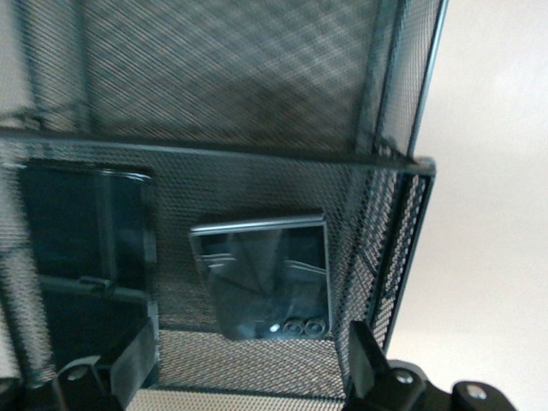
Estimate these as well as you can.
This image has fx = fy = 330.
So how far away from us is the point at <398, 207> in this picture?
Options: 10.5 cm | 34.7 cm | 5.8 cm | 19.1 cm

19.1 cm

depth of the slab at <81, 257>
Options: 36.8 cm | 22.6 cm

22.6 cm

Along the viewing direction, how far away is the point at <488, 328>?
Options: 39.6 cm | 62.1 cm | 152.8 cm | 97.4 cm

39.6 cm

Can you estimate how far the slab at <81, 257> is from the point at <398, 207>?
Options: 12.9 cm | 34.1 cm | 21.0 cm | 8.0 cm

21.0 cm

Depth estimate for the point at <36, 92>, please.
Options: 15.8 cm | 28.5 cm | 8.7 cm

28.5 cm

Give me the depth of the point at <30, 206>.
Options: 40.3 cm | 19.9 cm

19.9 cm

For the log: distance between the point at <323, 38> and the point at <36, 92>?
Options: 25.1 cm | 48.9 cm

25.1 cm

